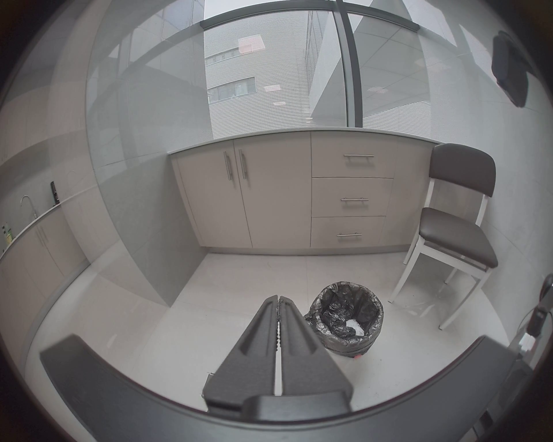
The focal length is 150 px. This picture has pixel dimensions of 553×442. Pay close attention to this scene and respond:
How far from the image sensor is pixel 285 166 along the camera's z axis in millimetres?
701

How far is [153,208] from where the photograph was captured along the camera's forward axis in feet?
2.09

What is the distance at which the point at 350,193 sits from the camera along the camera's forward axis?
2.369ft

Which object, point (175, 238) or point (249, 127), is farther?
point (249, 127)

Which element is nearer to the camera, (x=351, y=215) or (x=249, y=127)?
(x=351, y=215)

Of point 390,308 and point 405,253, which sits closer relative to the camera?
point 390,308

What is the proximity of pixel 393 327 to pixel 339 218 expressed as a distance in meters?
0.64

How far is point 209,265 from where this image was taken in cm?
100.9

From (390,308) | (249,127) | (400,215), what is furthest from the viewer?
(249,127)

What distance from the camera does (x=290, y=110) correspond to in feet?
3.07

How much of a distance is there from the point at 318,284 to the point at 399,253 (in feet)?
2.28

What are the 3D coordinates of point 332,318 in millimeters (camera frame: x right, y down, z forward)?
(190, 329, 436)

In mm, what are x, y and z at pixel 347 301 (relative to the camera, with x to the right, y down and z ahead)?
(270, 304, 495)

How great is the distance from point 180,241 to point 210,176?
45.0cm

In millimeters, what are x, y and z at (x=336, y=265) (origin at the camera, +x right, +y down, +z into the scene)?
(392, 288, 916)

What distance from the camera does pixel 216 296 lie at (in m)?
0.77

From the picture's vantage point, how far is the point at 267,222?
2.849 feet

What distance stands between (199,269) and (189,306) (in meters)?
0.31

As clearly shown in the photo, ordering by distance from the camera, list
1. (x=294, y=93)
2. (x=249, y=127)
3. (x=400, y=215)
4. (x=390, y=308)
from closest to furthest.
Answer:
(x=390, y=308), (x=400, y=215), (x=294, y=93), (x=249, y=127)

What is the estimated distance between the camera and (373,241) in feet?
2.78

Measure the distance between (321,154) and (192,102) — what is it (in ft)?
3.34

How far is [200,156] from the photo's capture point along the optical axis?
717 millimetres

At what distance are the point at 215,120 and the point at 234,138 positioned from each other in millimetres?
652
